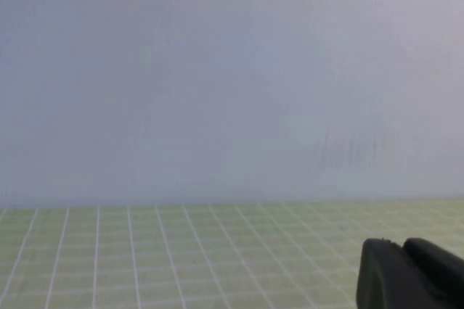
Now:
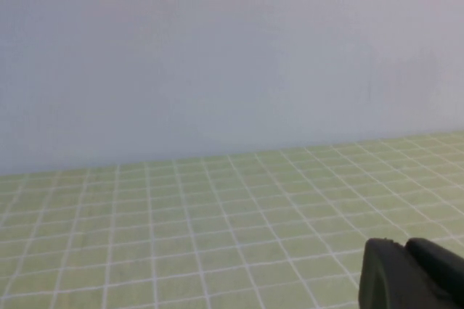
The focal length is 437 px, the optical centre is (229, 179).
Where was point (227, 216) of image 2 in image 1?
[175, 268]
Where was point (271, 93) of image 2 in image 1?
[229, 149]
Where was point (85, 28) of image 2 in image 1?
[50, 71]
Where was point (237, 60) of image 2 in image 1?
[199, 115]
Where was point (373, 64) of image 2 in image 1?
[326, 131]
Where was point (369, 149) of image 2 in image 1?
[319, 210]
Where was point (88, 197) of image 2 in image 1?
[33, 239]
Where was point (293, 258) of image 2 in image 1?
out of view
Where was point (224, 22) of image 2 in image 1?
[188, 79]
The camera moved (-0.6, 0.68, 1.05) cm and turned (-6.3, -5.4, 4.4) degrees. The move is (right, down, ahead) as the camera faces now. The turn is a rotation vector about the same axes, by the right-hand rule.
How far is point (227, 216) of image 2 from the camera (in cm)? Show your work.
Match in image 1: (175, 268)
Lens distortion: small
Without the rotation = (175, 268) rotated by (6.3, 5.4, -4.4) degrees = (222, 221)
Shift in x = 222 - 227 = -5 px, too small to triangulate
Depth by eye ≈ 55.3 cm
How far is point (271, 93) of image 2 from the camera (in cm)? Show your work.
Match in image 1: (229, 149)
Lens distortion: small
Without the rotation = (229, 149) rotated by (6.3, 5.4, -4.4) degrees = (266, 98)
Shift in x = 266 - 271 = -5 px, too small to triangulate
Depth by eye ≈ 73.4 cm
